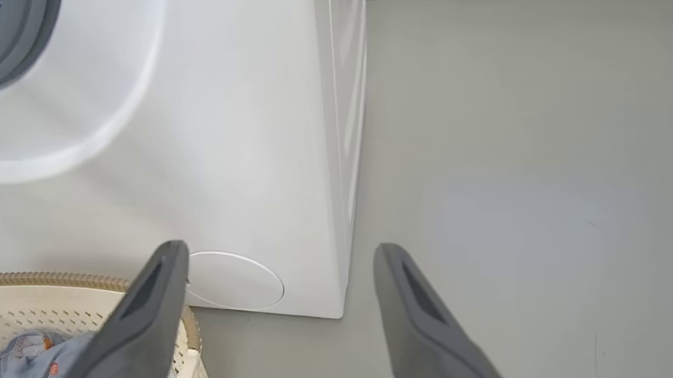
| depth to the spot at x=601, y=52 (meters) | 0.773 |
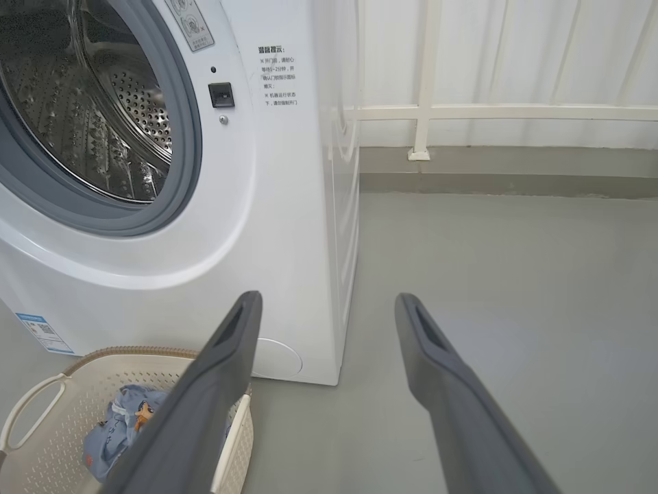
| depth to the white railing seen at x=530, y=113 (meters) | 1.007 |
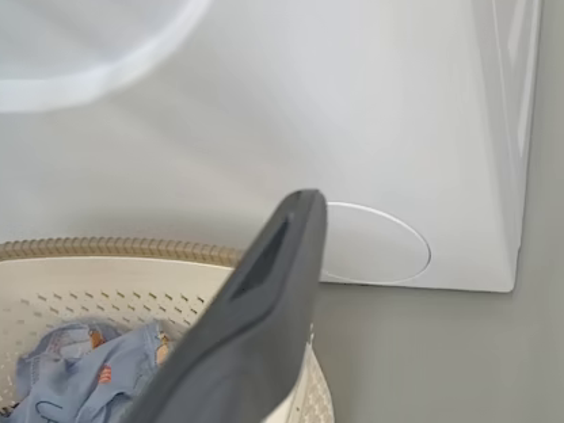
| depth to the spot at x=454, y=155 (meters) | 0.348 |
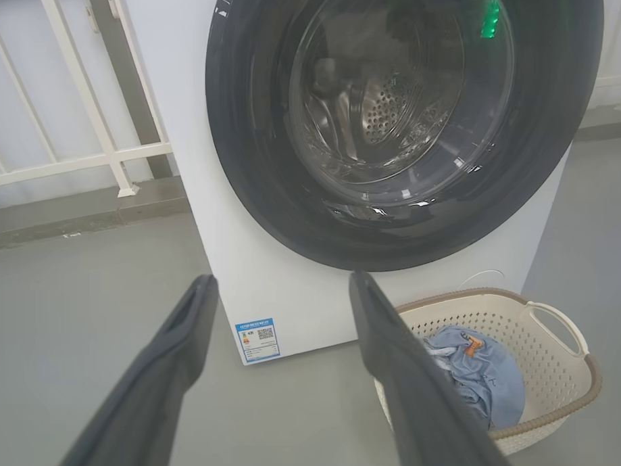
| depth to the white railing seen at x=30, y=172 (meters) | 0.949 |
